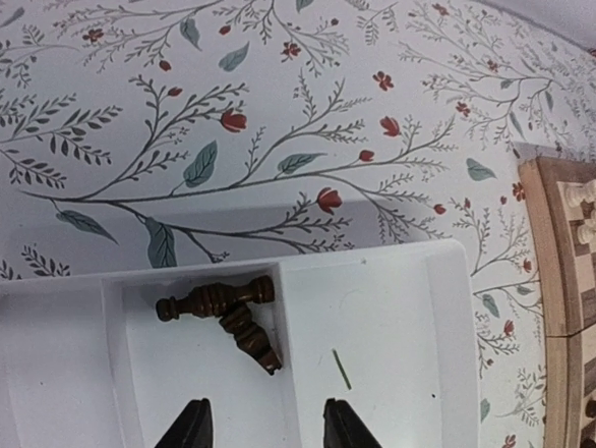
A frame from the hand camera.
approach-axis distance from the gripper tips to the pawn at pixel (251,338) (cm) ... 6.6
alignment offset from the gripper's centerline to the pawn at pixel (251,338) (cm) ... 0.8 left / 2.8 down
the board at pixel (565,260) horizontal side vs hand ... right
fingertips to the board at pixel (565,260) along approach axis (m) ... 0.109
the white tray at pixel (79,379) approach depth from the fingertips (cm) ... 4.6
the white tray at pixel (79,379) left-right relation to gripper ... left
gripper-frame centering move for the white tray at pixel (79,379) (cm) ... 10.0 left / 4.7 down
